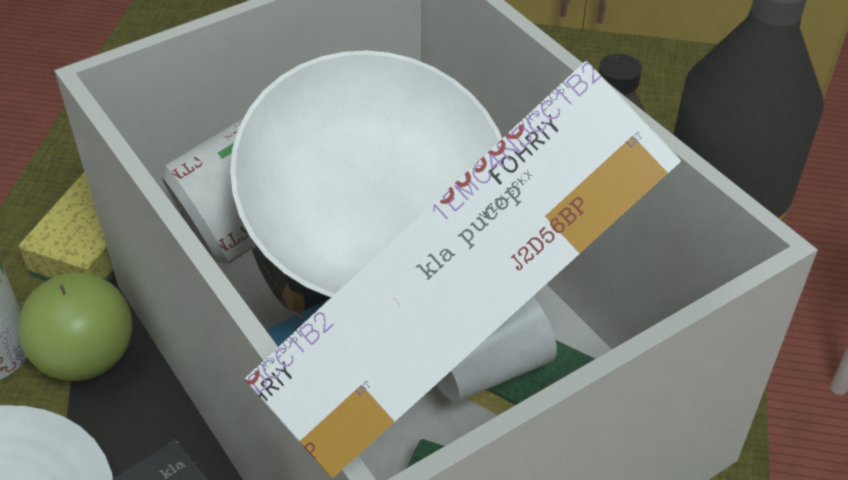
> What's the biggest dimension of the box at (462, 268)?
It's about 20.6 centimeters long.
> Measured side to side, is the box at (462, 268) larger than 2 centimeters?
yes
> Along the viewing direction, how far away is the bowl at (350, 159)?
Somewhere near 74.2 centimeters.
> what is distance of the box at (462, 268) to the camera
Estimated at 48.4 centimeters.
